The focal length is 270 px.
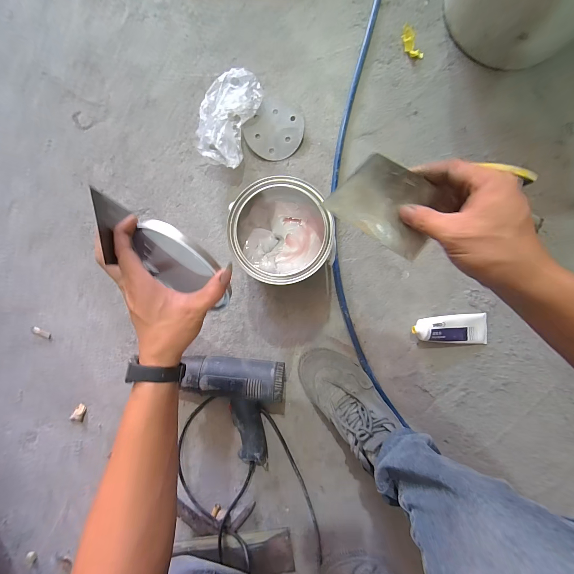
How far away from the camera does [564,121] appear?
48.9 centimetres

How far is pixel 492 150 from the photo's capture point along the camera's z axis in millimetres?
514

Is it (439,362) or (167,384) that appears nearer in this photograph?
(167,384)

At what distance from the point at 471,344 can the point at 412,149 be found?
1.267ft

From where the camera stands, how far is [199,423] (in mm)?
536

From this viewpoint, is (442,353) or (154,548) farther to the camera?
(442,353)

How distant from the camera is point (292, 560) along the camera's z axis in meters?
0.521

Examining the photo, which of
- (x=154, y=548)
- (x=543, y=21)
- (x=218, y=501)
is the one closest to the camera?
(x=154, y=548)

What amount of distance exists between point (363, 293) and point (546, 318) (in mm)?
306

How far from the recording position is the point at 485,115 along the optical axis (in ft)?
1.652

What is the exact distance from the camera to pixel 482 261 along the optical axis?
217mm

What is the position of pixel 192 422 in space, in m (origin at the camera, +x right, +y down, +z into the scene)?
(-0.188, 0.269, 0.532)

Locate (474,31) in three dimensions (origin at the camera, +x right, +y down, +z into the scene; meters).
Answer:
(0.321, -0.438, 0.460)

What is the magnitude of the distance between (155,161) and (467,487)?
0.669 metres

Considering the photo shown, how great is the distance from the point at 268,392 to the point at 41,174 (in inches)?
24.79

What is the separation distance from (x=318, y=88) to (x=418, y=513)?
670 mm

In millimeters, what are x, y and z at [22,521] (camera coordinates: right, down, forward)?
(-536, 475, 542)

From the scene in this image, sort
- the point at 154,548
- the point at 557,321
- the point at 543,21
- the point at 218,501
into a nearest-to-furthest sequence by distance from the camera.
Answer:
the point at 557,321, the point at 154,548, the point at 543,21, the point at 218,501

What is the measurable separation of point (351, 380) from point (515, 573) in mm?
314

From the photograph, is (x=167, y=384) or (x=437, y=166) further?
(x=167, y=384)

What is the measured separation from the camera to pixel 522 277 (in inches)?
8.25

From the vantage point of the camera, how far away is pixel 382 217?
282mm

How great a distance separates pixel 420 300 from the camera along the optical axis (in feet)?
1.706
